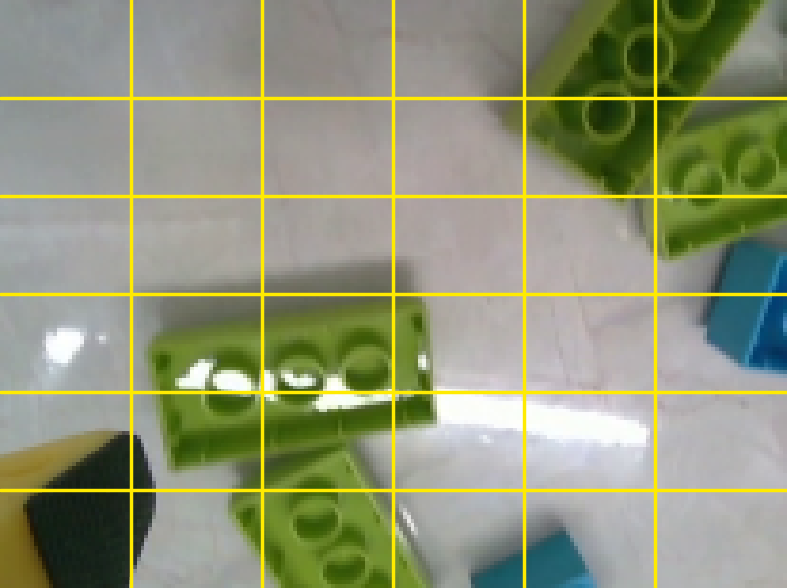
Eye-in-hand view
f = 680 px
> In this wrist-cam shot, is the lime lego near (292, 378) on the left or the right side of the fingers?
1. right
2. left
2.
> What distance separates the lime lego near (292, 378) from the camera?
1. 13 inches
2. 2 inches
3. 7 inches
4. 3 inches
3.
